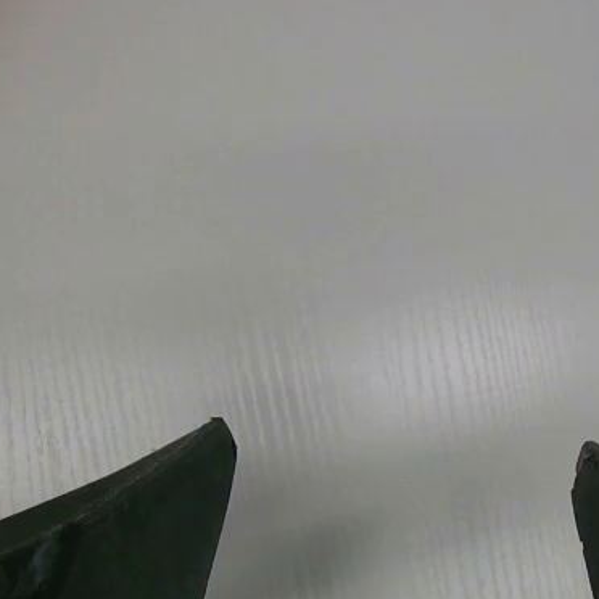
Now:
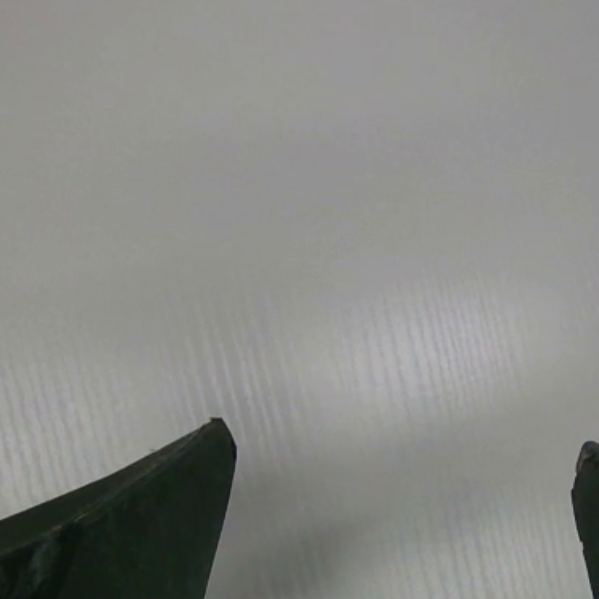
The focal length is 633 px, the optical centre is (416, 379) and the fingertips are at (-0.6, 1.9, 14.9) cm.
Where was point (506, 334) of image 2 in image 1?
[552, 344]
